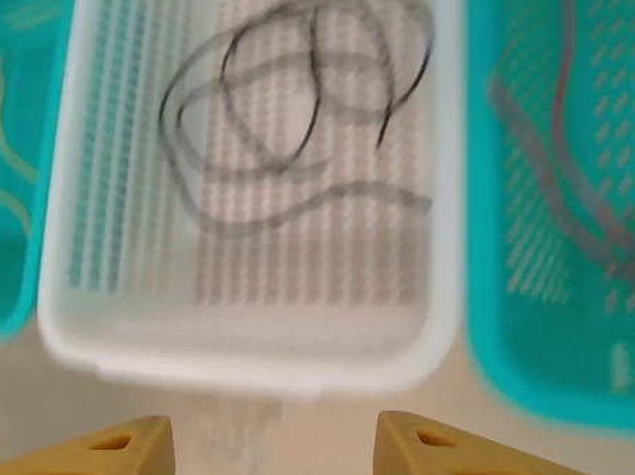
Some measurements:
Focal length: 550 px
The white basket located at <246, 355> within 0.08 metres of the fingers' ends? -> No.
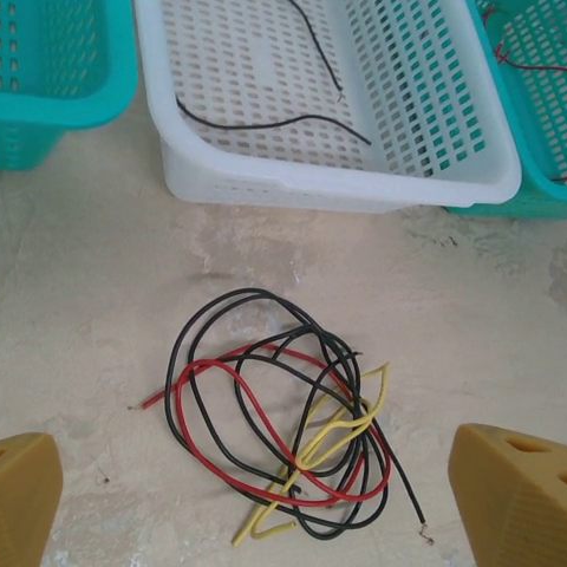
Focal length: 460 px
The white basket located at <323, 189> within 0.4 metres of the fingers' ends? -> Yes.
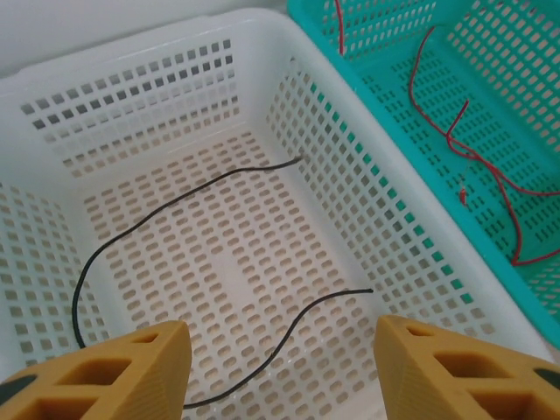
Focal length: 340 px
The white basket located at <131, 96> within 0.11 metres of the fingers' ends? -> No.
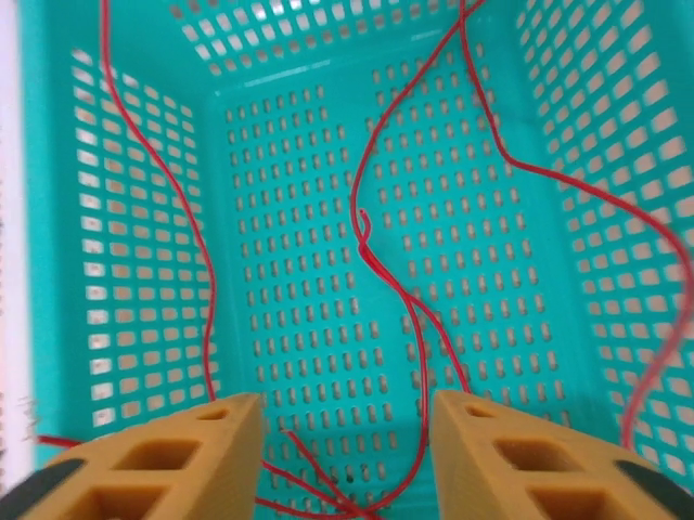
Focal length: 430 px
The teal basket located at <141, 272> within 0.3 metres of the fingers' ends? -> Yes.
